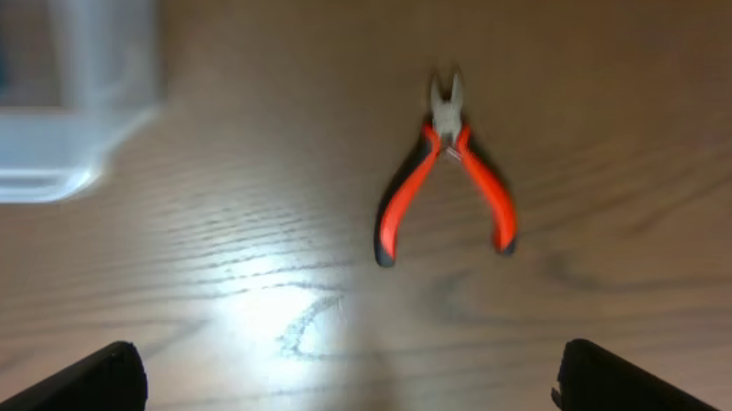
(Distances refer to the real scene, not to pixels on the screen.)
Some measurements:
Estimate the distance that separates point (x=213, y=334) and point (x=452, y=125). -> 18.6 cm
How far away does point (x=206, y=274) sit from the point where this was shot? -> 25.8 cm
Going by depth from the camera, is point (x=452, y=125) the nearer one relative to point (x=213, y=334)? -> yes
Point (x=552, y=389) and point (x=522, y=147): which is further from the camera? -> point (x=552, y=389)
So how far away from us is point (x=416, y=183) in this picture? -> 24.2 cm
